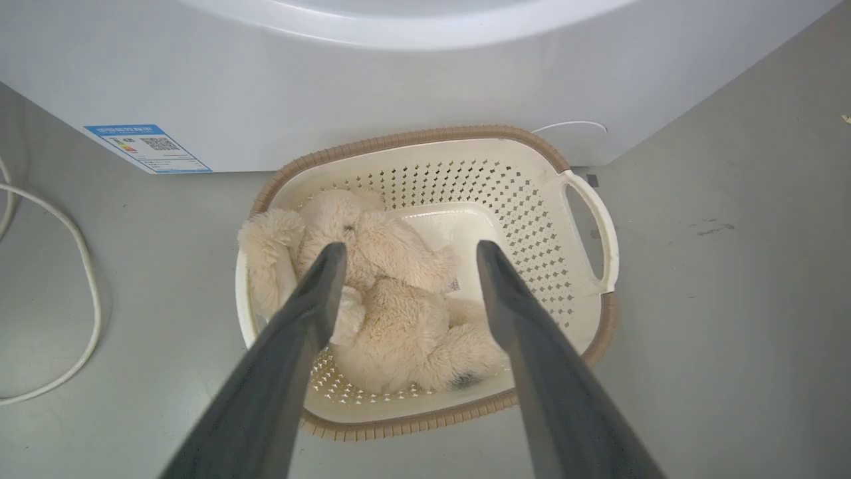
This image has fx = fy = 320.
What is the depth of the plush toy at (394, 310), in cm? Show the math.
True span ≈ 23.4 cm
Opposite edges: (264, 212), (483, 378)
Span in pixels = √((483 − 264)² + (378 − 212)²) = 275 px
Depth = focal length × true span ÷ span in pixels = 320 × 23.4 ÷ 275 = 27.2 cm
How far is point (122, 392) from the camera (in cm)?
37.1
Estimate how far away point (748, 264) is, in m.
0.476
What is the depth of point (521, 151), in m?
0.327
